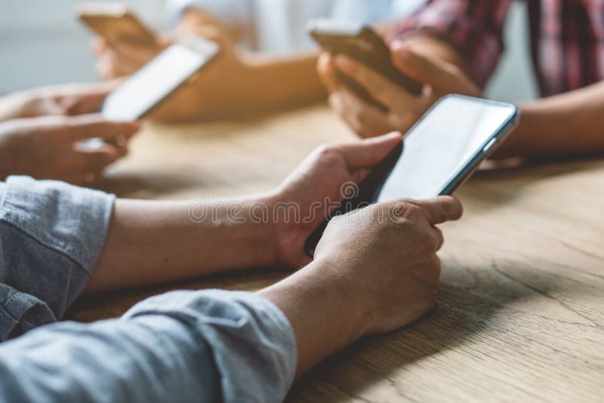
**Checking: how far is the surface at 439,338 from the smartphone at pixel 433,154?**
12.5 centimeters

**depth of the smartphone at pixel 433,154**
50.5 centimeters

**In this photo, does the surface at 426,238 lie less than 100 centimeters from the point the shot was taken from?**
yes

